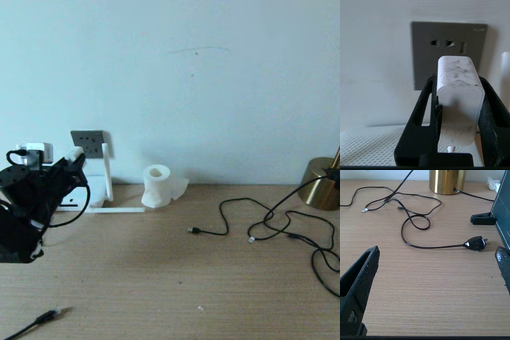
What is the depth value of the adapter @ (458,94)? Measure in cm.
9.3 cm.
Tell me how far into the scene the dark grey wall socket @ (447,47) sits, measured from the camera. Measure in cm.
18.5 cm.
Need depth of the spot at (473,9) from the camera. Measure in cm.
17.0 cm.
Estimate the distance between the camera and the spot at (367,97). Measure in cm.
23.9 cm.
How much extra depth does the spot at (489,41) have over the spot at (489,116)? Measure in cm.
10.8 cm.
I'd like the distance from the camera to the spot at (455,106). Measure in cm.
9.8 cm.
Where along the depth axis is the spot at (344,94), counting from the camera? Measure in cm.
23.6 cm.
